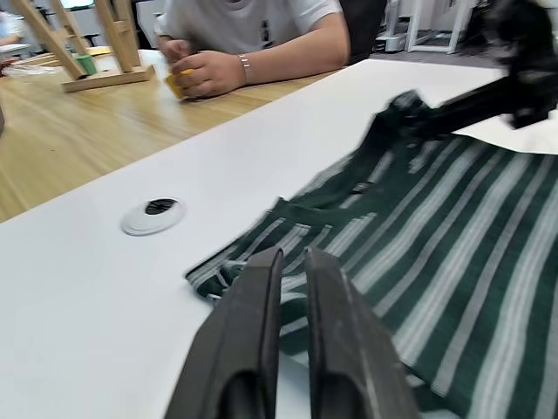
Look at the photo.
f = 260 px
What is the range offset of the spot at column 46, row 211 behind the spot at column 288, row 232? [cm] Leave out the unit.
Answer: 8.1
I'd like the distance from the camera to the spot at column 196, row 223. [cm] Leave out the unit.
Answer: 25.0
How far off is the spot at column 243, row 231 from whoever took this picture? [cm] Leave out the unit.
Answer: 23.2
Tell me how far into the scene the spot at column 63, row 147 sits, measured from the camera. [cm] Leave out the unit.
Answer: 40.0
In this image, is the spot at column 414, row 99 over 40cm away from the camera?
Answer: no
